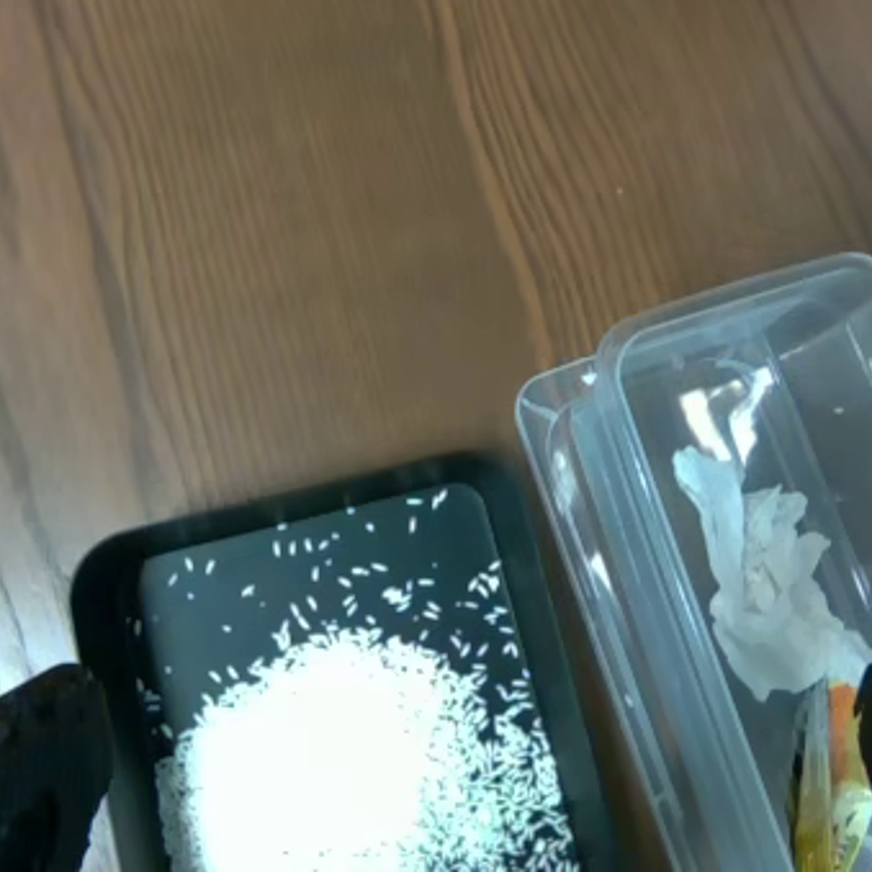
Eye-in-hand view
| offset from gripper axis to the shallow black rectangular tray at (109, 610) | 15.9 cm left, 16.3 cm down. |
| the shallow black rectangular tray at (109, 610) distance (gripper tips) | 31.3 cm. |
